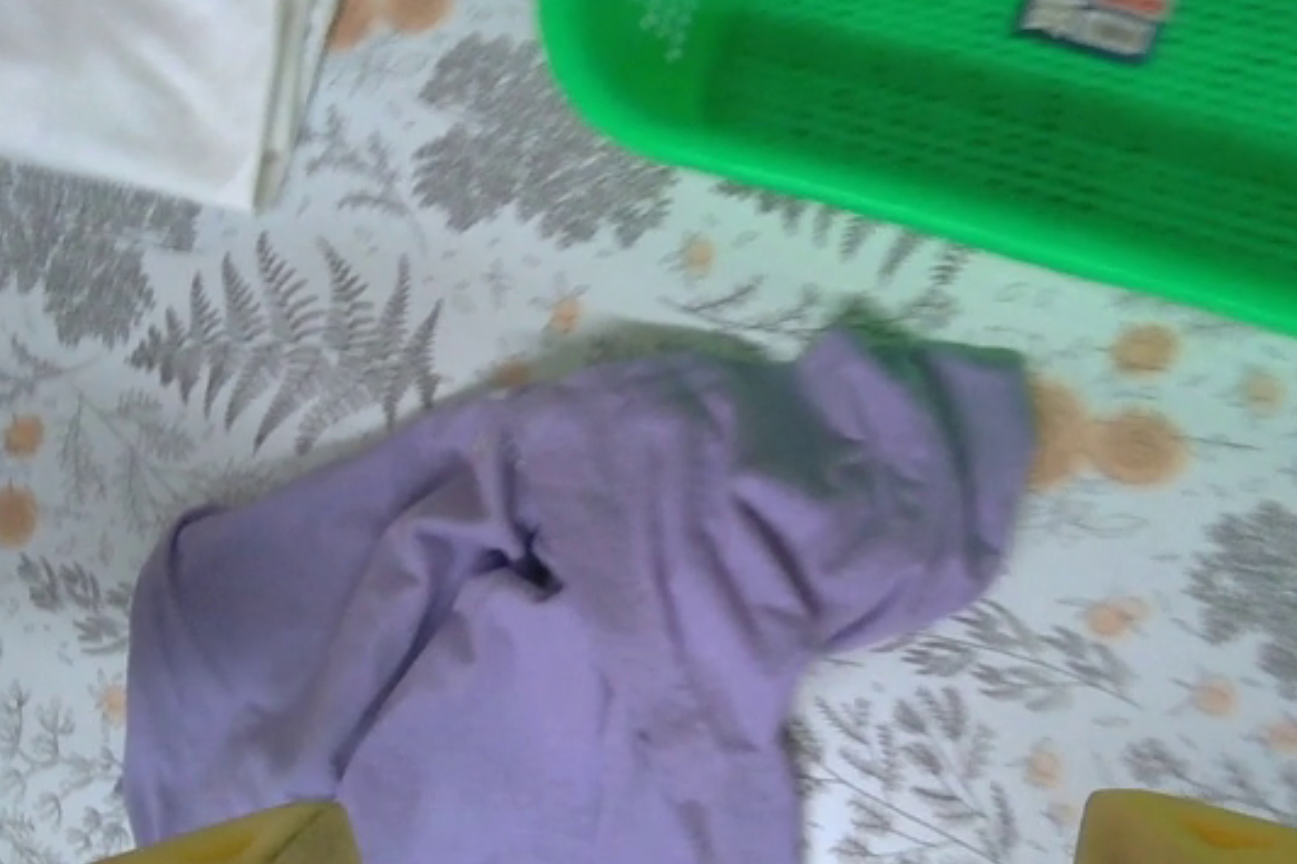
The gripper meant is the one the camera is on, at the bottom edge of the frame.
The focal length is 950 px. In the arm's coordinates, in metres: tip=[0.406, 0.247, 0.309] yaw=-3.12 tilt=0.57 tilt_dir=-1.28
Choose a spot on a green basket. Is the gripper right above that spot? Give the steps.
Green basket: at (821, 45)
Spot straight below the gripper: (827, 652)
Offset right in the image ≈ 0.003 m
Offset up in the image ≈ 0.249 m
Image right, in the arm's axes = (cos(yaw), sin(yaw)) = (cos(-3.12), sin(-3.12)) = (-1.000, -0.022)
Image up, in the arm's axes = (-sin(yaw), cos(yaw)) = (0.022, -1.000)
Move = offset right × image right + offset up × image up = 0.003 × (-1.000, -0.022) + 0.249 × (0.022, -1.000) = (0.002, -0.249) m
Target = tip + move = (0.406, 0.247) + (0.002, -0.249) = (0.408, -0.002) m
Length of the move = √(0.002² + (-0.249)²) = 0.249 m
Lined up (within 0.02 m)? 0.249 ≥ 0.02, so no
